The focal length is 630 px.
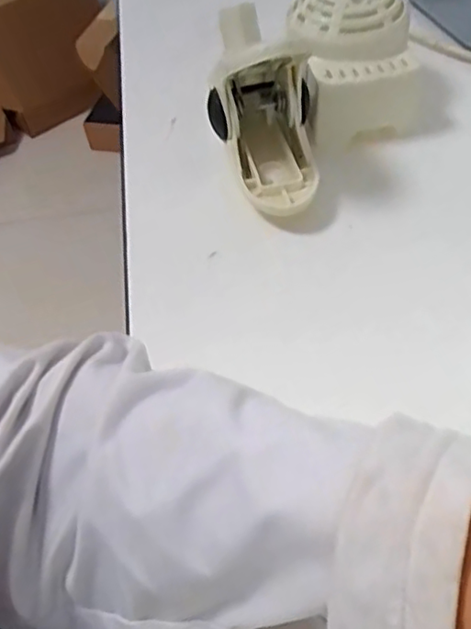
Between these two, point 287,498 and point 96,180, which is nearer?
point 287,498

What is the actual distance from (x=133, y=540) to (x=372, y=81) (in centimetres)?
32.6

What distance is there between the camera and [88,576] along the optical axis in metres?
0.242

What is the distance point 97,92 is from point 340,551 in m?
1.599

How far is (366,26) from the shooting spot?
1.349ft

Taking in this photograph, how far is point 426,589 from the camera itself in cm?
15.0

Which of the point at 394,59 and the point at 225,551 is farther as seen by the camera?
the point at 394,59

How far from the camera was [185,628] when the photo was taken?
0.233 meters

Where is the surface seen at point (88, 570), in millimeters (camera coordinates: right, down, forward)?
(-56, 98, 240)

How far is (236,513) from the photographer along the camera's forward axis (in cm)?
19.1

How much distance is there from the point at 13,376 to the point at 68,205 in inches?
53.69

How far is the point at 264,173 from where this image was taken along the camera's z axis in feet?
1.394

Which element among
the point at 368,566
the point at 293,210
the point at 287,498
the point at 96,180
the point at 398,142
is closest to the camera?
the point at 368,566

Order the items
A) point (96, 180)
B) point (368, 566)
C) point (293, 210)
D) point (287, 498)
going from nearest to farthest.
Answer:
point (368, 566) → point (287, 498) → point (293, 210) → point (96, 180)

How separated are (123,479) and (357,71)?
1.029 ft

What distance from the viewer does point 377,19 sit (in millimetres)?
409

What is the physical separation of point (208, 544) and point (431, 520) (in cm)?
7.5

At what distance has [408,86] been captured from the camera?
16.31 inches

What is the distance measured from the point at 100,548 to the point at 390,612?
11.5 cm

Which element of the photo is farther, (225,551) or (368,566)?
(225,551)

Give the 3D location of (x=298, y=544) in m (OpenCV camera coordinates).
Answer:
(0.018, 0.067, 0.180)

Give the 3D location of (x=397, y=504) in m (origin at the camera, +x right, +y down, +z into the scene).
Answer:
(0.043, 0.050, 0.163)

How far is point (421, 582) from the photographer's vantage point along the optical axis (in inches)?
5.95
